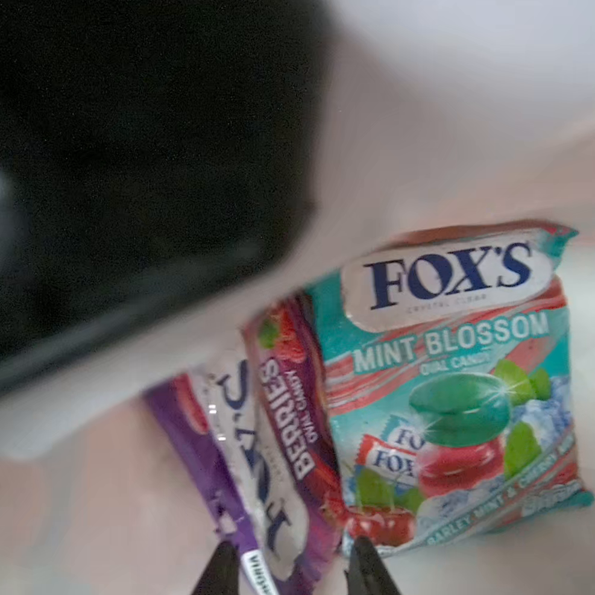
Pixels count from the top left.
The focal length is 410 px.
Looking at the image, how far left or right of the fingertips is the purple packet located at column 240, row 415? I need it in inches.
Something like 0.7 in to the left.
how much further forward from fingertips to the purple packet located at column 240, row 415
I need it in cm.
The purple packet located at column 240, row 415: 4.4 cm.
